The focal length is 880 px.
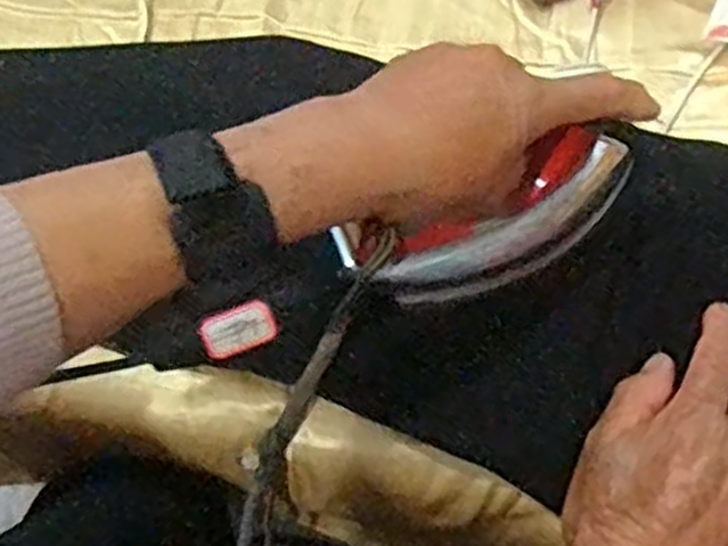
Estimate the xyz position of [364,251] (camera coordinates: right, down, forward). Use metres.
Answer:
(0.000, -0.011, 0.427)

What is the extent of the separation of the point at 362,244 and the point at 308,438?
0.099 metres

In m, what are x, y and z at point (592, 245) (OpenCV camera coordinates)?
(0.122, -0.015, 0.474)

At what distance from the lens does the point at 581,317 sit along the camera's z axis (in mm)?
468

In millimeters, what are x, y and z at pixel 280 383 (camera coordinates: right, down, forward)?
(-43, 56, 444)

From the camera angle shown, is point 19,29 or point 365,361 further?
point 19,29

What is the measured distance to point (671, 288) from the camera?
469 millimetres

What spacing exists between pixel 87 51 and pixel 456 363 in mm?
285

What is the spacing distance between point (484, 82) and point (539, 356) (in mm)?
160

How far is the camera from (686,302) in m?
0.467

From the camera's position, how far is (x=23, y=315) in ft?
0.922

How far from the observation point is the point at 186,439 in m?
0.443

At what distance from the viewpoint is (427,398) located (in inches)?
17.77

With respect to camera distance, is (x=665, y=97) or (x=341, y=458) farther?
(x=665, y=97)

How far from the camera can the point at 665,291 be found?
0.469 m

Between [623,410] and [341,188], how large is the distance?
188 mm

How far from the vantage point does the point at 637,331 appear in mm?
467

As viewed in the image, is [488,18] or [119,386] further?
[488,18]

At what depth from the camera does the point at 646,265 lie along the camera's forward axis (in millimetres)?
472

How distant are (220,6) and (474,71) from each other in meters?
0.231

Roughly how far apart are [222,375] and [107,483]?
0.146 m
